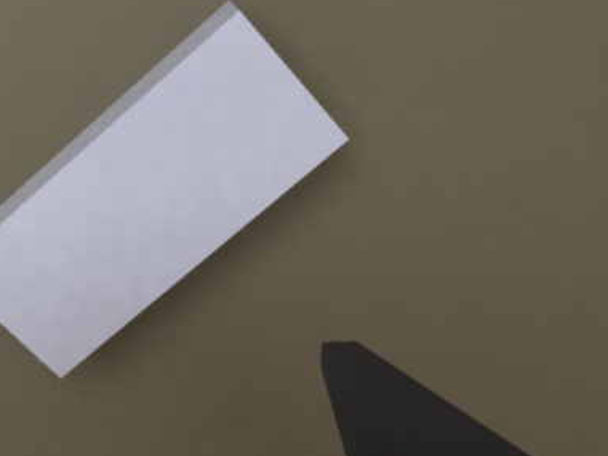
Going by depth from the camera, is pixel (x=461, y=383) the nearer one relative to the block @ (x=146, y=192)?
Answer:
no
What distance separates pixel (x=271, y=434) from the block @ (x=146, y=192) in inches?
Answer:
3.6 inches
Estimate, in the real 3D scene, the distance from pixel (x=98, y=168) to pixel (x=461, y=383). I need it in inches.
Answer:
5.0 inches
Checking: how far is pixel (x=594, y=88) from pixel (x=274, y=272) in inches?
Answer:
3.7 inches
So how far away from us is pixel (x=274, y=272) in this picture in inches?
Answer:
9.5 inches
